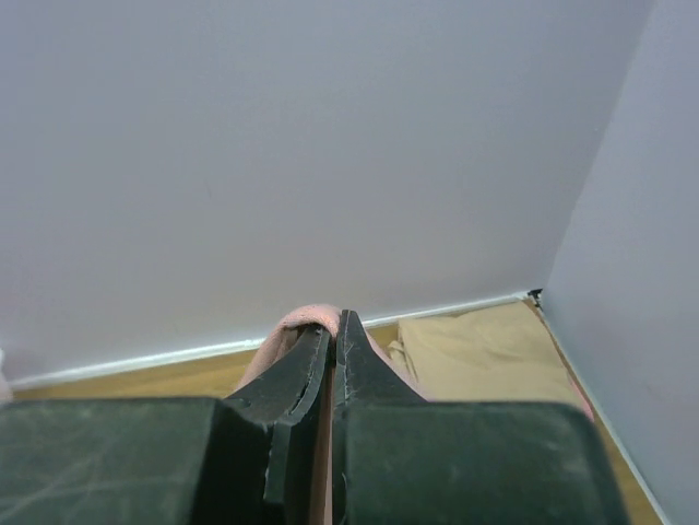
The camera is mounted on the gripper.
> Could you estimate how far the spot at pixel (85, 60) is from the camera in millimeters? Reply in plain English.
The camera is separated from the spot at pixel (85, 60) by 403 mm.
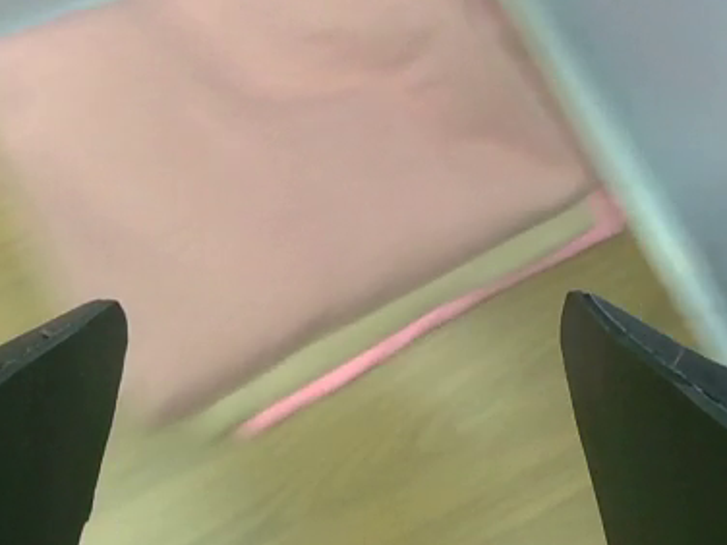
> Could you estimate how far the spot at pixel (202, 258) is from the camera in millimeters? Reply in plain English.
The camera is separated from the spot at pixel (202, 258) by 362 mm.
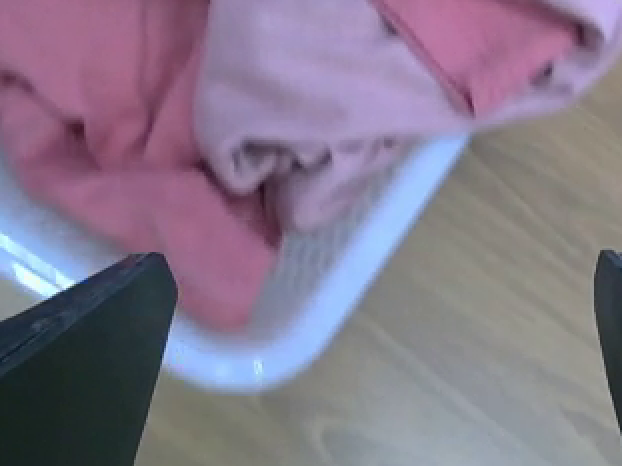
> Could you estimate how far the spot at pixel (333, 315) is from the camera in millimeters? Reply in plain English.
The camera is separated from the spot at pixel (333, 315) by 280 mm.
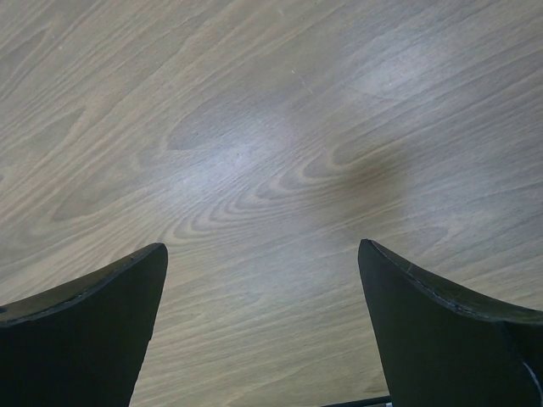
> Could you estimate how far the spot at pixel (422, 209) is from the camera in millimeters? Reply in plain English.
The camera is separated from the spot at pixel (422, 209) by 230 mm.
